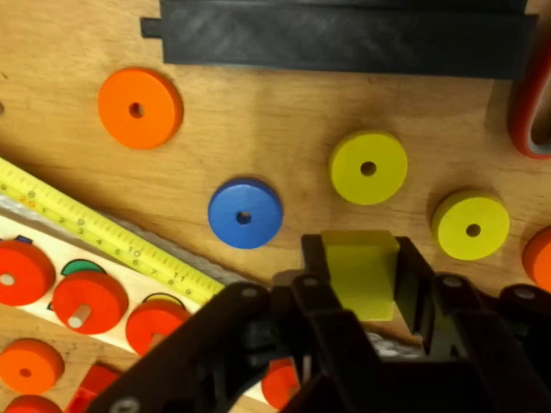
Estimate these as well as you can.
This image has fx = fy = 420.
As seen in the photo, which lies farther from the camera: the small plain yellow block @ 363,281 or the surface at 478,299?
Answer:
That would be the small plain yellow block @ 363,281.
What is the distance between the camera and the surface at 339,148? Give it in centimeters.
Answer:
It's 19.7 centimeters away.
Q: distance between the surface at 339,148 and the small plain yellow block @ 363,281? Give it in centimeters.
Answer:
roughly 6.9 centimeters
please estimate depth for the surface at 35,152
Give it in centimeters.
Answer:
Depth: 21.5 centimeters.
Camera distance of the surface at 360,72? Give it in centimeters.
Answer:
Estimated at 17.9 centimeters.
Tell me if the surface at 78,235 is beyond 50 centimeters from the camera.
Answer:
no
